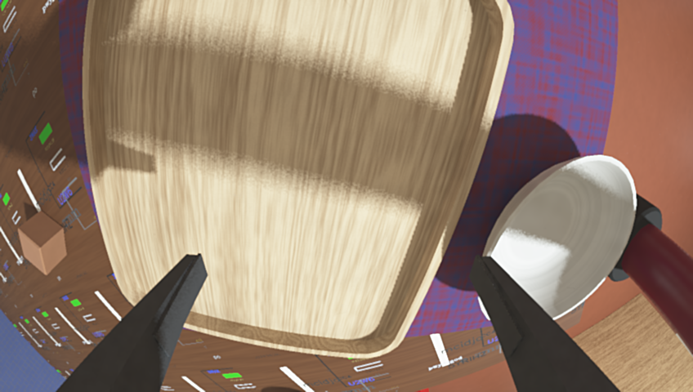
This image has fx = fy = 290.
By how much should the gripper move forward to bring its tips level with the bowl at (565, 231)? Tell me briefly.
About 7.0cm along the axis.

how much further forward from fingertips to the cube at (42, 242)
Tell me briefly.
Estimated 4.6cm.

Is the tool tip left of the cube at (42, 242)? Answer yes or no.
no

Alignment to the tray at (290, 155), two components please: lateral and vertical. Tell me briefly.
About 2.7cm left and 2.1cm up.

